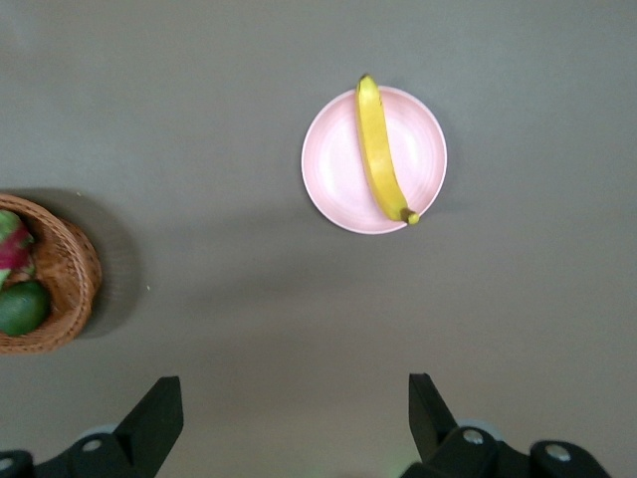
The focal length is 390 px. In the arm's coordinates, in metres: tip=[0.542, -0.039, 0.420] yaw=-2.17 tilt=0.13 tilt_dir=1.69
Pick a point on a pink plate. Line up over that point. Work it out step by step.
Pink plate: at (334, 179)
Spot straight below the gripper: (338, 226)
Gap right in the image: about -0.006 m
Gap up in the image: about 0.065 m
Image right, in the arm's axes = (cos(yaw), sin(yaw)) = (cos(-2.17), sin(-2.17)) = (-0.564, -0.826)
Image up, in the arm's axes = (-sin(yaw), cos(yaw)) = (0.826, -0.564)
Move = gap right * image right + gap up * image up = -0.006 * (-0.564, -0.826) + 0.065 * (0.826, -0.564) = (0.057, -0.032) m
New position = tip + move = (0.542, -0.039) + (0.057, -0.032) = (0.599, -0.071) m
Length of the move = sqrt(0.057^2 + (-0.032)^2) = 0.065 m
Lined up to begin with (within 0.02 m)? 0.065 >= 0.02, so no
